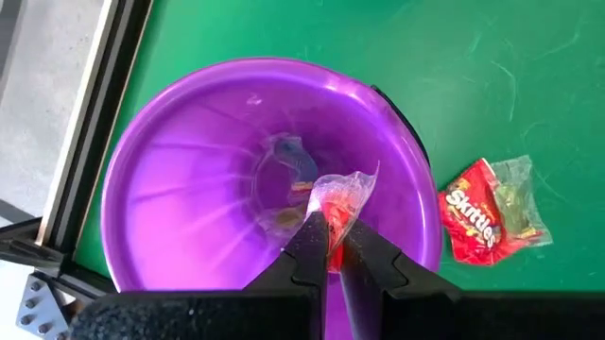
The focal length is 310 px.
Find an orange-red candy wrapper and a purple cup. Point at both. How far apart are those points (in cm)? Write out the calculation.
Orange-red candy wrapper: at (490, 217), depth ≈ 25.2 cm
Purple cup: at (192, 185), depth ≈ 21.2 cm
Gap across the image ≈ 23.3 cm
Depth gap = 25.2 - 21.2 = 4.0 cm
Total distance = √(gap across the image² + depth gap²) = √(23.3² + 4.0²) = 23.6 cm
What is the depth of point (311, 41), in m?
0.261
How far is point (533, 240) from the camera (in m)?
0.254
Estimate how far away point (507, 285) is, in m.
0.271
